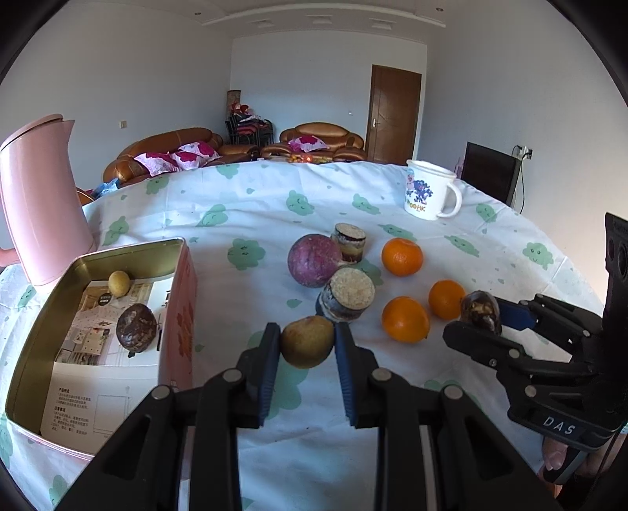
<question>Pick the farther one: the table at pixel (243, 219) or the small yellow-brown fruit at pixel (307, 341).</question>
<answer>table</answer>
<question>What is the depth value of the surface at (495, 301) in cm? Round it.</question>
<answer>11</answer>
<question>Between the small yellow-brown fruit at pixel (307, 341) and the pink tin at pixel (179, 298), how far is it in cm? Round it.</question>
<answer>10</answer>
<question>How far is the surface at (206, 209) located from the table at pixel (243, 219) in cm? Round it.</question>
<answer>7</answer>
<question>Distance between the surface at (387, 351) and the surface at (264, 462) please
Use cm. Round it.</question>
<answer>12</answer>
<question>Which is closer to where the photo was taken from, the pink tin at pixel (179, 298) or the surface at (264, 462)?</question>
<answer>surface at (264, 462)</answer>
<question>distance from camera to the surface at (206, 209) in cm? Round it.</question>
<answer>35</answer>
